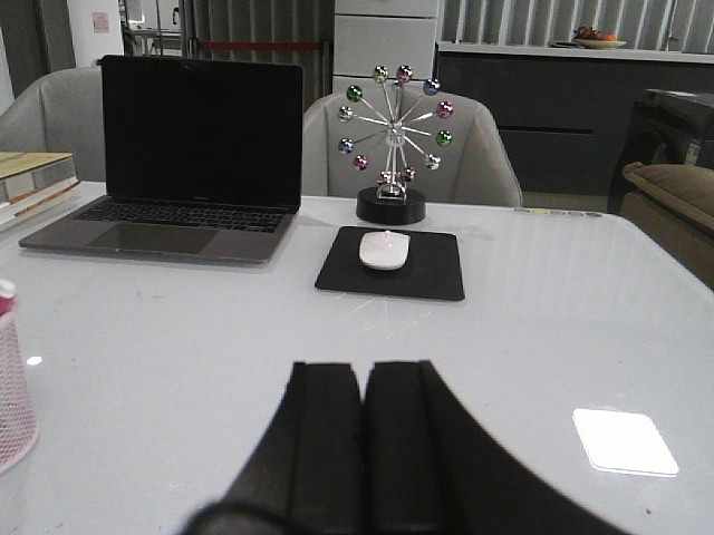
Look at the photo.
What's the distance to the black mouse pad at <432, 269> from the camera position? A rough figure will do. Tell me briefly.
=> Estimated at 654 mm.
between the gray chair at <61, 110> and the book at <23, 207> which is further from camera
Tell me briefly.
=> Probably the gray chair.
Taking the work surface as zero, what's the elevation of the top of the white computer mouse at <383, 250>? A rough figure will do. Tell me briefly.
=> Its top is 26 mm up.
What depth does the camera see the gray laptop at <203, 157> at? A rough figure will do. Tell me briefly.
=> Around 817 mm.
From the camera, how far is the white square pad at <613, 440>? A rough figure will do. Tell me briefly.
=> Maybe 395 mm.
